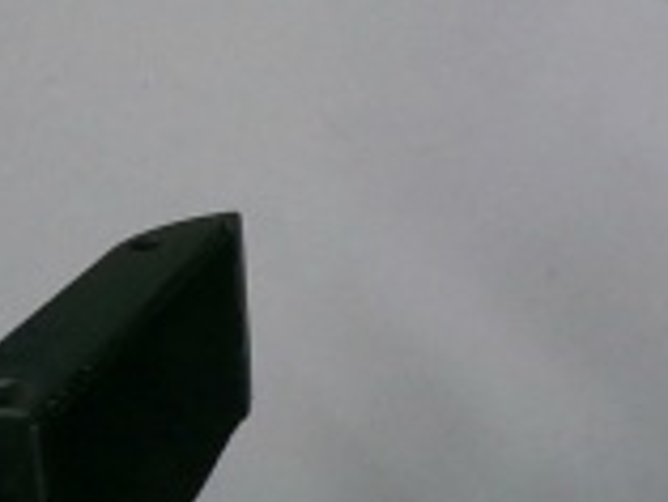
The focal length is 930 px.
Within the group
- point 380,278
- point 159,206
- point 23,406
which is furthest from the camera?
point 159,206

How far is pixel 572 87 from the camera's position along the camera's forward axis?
18.2 cm

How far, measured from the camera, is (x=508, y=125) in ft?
0.589

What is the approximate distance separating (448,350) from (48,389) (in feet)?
0.302

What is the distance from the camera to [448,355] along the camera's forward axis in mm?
151

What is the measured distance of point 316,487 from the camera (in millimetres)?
142

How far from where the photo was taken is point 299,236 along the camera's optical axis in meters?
0.174

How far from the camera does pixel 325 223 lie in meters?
0.174

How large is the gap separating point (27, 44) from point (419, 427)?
0.459ft

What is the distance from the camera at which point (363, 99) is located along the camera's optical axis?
0.633ft

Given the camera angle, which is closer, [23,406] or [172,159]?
[23,406]

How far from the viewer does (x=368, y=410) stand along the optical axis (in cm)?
14.8

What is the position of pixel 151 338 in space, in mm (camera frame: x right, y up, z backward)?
(-14, -7, -78)

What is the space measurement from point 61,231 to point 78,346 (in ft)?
0.395

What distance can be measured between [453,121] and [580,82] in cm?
2.8

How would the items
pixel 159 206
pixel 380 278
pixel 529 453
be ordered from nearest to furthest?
pixel 529 453 → pixel 380 278 → pixel 159 206

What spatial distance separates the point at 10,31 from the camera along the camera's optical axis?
233 millimetres

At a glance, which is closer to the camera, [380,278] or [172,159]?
[380,278]

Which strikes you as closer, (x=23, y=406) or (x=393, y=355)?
(x=23, y=406)

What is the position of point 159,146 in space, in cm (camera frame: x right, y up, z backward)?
(-3.4, 2.1, -19.7)

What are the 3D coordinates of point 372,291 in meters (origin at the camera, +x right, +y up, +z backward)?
(0.007, -0.007, -0.162)

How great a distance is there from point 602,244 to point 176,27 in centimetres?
11.6
